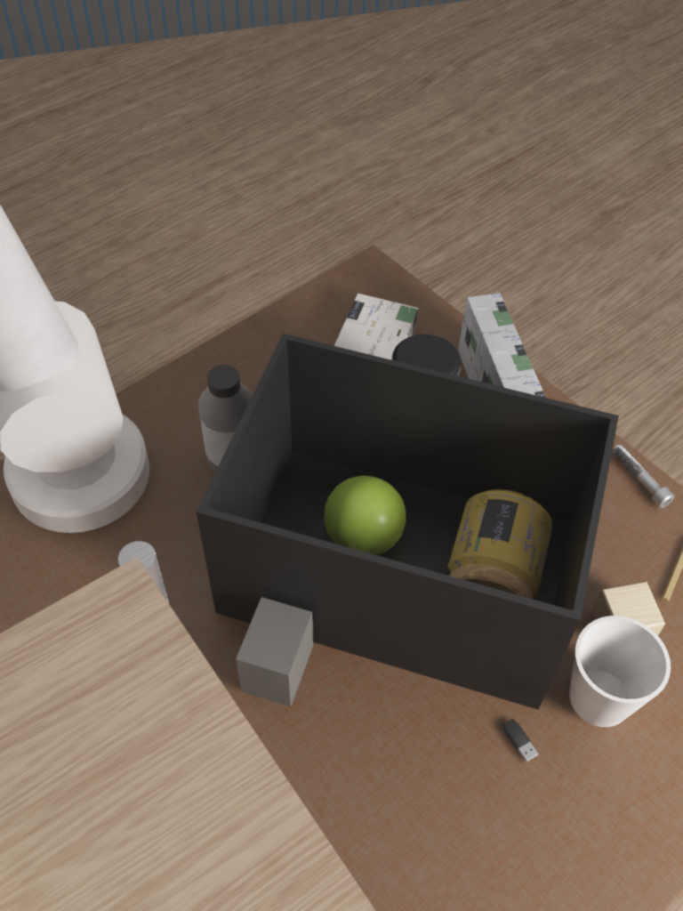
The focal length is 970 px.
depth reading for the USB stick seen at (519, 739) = 81.7 cm.
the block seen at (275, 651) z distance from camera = 79.8 cm.
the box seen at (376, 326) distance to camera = 107.3 cm.
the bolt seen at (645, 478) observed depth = 97.1 cm.
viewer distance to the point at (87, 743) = 41.3 cm.
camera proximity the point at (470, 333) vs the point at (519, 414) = The point at (519, 414).
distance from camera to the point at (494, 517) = 85.9 cm.
